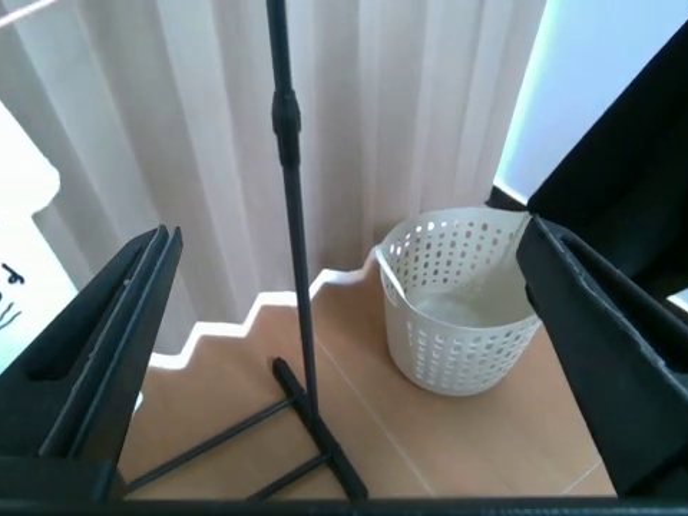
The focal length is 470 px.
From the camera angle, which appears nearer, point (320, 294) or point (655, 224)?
point (655, 224)

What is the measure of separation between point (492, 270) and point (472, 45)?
1.850ft

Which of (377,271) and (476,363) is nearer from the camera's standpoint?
(476,363)

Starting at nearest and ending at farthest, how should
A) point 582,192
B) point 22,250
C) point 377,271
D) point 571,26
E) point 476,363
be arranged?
point 22,250 → point 582,192 → point 476,363 → point 571,26 → point 377,271

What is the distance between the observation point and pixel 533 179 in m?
1.515

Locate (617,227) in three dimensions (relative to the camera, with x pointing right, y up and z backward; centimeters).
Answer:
(34.3, 3.9, -61.5)

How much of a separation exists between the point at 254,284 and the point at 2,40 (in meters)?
0.805

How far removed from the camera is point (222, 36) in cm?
84.7

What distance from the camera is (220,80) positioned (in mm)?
895

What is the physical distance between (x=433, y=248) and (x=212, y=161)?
0.612m

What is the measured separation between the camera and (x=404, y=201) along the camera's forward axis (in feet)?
4.640

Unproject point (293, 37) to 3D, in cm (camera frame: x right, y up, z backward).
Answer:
(-9.7, 41.3, -87.6)

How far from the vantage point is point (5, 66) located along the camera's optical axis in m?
0.632

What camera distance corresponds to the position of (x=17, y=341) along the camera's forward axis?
563mm

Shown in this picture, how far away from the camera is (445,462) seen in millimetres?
1064

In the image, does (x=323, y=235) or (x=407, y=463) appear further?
(x=323, y=235)

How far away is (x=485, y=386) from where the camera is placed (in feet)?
3.751

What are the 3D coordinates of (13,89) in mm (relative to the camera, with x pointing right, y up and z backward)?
(-484, 247, -653)

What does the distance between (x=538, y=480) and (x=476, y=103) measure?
952 mm

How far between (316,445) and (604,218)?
771 millimetres

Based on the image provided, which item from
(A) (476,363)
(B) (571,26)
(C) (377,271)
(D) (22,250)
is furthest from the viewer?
(C) (377,271)

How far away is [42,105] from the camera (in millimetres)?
686

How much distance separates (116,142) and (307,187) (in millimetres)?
446
